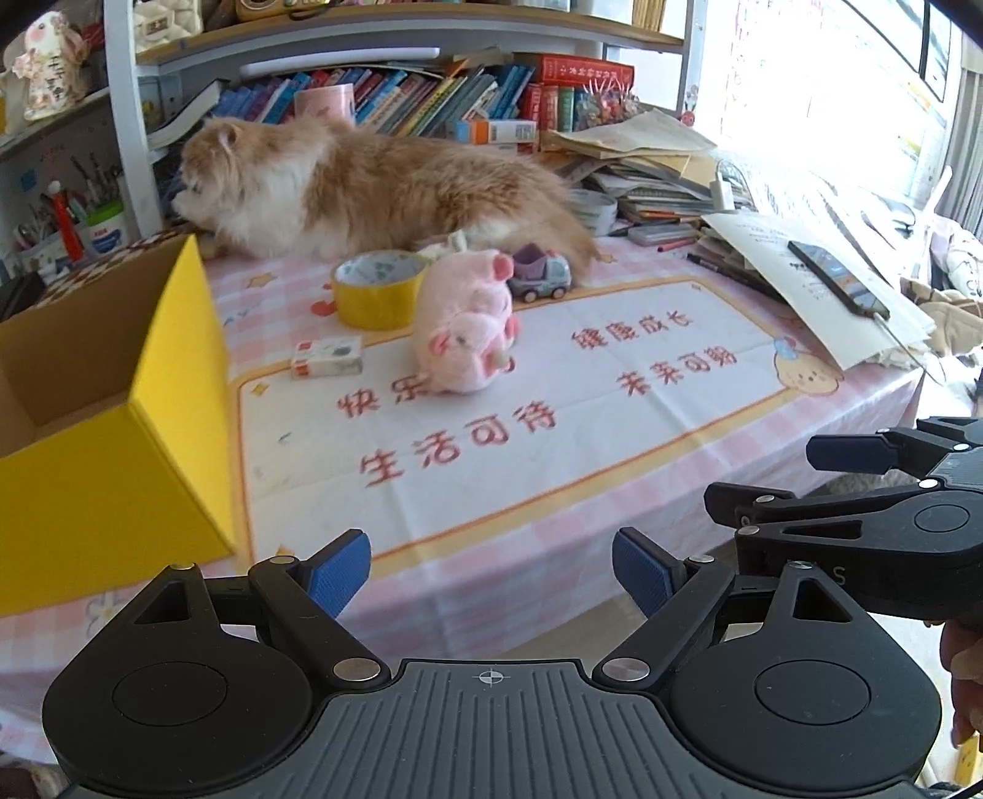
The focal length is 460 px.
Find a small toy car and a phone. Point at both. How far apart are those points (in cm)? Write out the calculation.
Small toy car: pixel (544, 277), depth ≈ 40.5 cm
Phone: pixel (839, 277), depth ≈ 41.5 cm
Difference in the image plane ≈ 37.0 cm
Depth difference = 41.5 - 40.5 = 1.0 cm
Total distance = √(difference in the image plane² + depth difference²) = √(37.0² + 1.0²) = 37.0 cm
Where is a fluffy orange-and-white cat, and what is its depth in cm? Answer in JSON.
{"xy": [369, 191], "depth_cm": 46.4}
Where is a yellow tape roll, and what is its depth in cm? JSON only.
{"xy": [378, 289], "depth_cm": 35.0}
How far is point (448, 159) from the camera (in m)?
0.439
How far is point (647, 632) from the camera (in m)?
0.068
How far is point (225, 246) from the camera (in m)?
0.492
